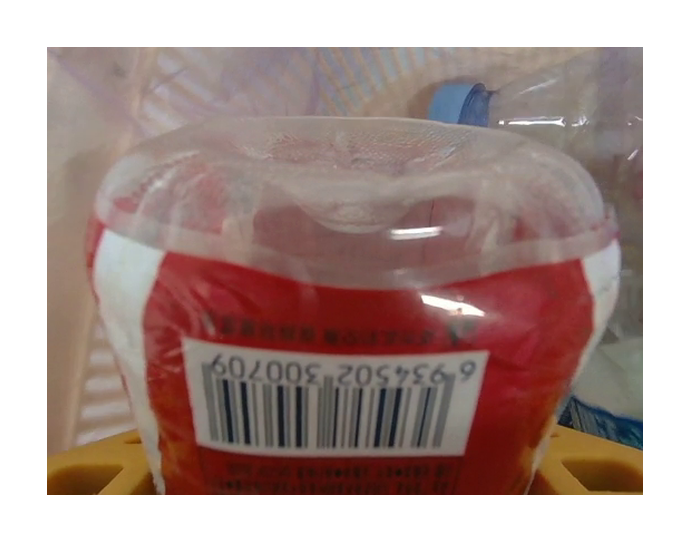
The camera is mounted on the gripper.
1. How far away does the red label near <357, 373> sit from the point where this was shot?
48 millimetres
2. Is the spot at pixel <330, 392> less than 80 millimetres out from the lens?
yes
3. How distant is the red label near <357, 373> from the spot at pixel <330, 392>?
4 millimetres
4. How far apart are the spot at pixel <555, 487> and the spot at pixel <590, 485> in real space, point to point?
15 millimetres
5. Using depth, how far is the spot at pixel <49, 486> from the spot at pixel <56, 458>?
5 millimetres
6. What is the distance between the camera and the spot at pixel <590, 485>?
73 millimetres
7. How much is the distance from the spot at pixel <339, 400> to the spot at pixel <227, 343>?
14 millimetres
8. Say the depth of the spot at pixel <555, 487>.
63 millimetres
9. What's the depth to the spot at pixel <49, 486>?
66 millimetres
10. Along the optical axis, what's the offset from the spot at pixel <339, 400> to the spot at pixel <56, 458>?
21 millimetres
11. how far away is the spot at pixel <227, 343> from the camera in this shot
47 millimetres
